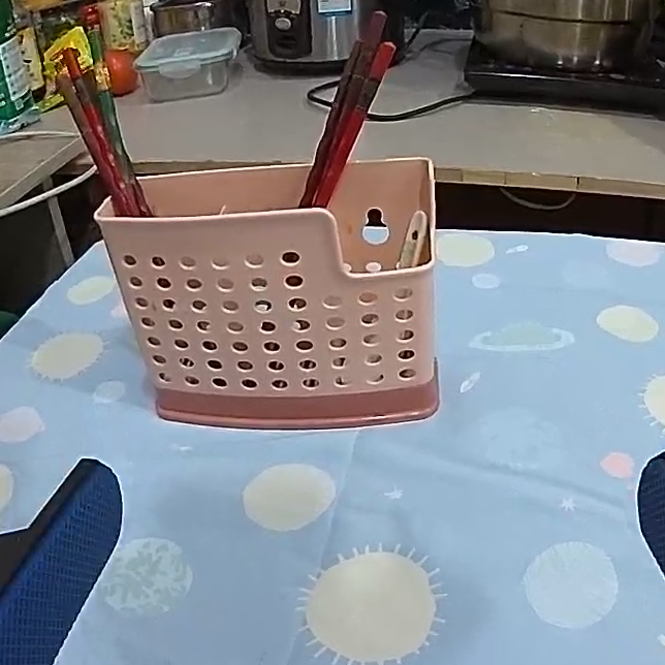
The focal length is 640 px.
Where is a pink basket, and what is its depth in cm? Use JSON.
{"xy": [265, 313], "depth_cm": 34.8}
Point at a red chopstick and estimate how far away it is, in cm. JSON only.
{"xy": [386, 52], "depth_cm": 32.5}
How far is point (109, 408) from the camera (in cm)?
41.1
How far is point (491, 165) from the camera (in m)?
0.636
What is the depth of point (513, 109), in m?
0.778
